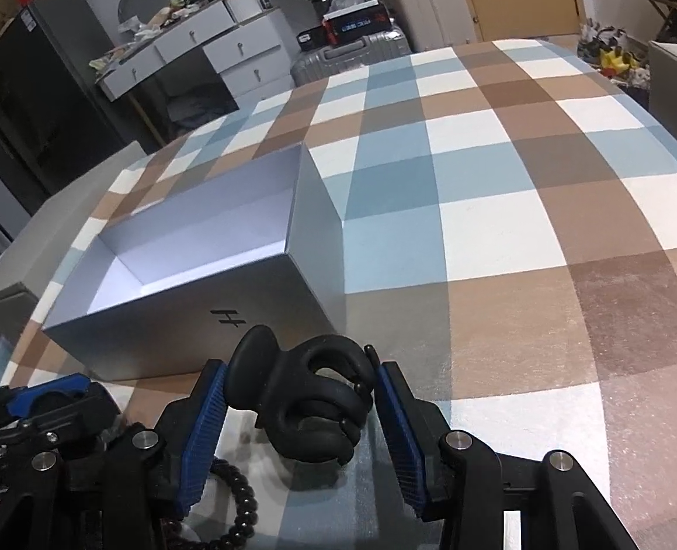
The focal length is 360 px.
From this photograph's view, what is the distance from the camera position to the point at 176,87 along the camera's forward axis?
181.1cm

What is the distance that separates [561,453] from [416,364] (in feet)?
0.285

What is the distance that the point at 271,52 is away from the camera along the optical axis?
136.6 centimetres

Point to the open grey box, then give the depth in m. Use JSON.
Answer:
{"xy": [201, 281], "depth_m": 0.137}

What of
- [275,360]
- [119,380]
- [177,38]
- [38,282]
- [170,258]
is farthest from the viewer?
[177,38]

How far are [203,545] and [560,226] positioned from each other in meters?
0.229

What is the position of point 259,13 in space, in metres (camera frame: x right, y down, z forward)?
(-0.324, -1.172, 1.271)

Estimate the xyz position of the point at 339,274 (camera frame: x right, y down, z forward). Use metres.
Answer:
(0.001, 0.000, 0.195)

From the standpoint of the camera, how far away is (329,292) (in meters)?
0.166

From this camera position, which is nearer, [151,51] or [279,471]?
[279,471]

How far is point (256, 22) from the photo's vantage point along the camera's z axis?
1.257 metres

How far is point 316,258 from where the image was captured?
0.531ft

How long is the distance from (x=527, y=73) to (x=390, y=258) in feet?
0.965

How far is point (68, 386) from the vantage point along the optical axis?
16.0 cm

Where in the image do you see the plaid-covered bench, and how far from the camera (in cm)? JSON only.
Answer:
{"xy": [558, 234], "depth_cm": 16.8}

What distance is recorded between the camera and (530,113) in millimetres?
254

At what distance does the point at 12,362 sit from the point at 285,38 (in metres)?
1.631

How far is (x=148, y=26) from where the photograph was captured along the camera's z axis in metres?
1.276

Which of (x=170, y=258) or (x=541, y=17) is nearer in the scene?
(x=170, y=258)
